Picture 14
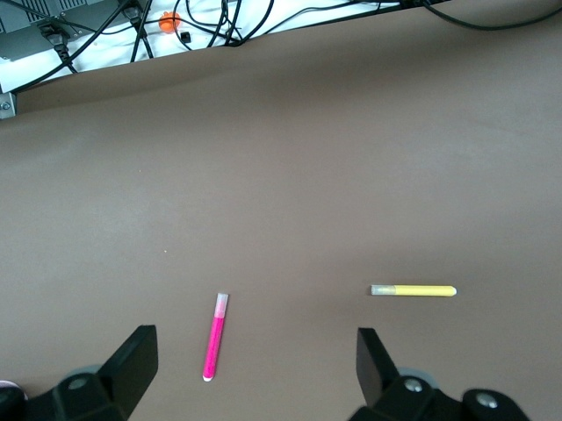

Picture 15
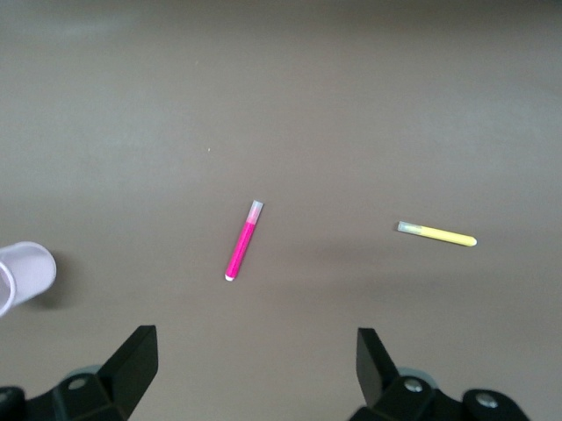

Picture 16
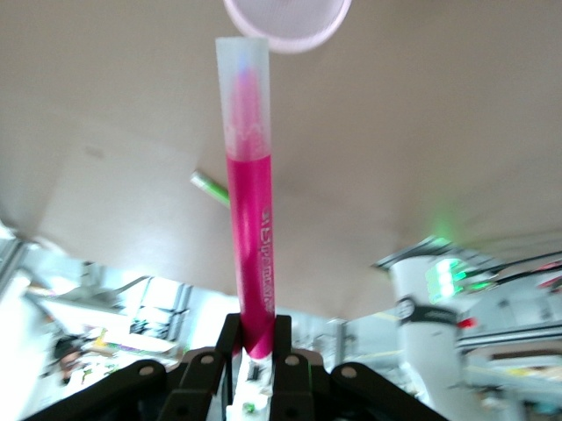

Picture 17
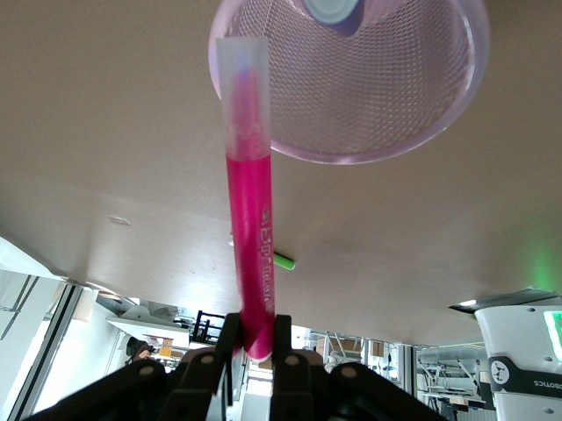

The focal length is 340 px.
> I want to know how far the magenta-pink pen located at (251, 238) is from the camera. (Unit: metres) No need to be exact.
0.11m
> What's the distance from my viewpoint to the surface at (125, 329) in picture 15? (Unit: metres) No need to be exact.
0.54m
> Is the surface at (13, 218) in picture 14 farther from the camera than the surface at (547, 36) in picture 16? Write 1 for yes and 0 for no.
1
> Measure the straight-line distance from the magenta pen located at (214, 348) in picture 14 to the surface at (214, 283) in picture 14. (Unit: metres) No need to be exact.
0.10m
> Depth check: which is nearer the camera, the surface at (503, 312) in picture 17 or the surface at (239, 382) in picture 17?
the surface at (239, 382) in picture 17
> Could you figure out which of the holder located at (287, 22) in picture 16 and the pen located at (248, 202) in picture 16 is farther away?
the holder
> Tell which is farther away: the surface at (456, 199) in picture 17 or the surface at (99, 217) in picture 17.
the surface at (99, 217) in picture 17
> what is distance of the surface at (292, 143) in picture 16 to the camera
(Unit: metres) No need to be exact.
0.49m
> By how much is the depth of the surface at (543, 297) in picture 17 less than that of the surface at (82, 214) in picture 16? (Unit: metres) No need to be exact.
0.26m
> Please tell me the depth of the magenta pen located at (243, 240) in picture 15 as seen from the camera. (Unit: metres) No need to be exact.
0.54m
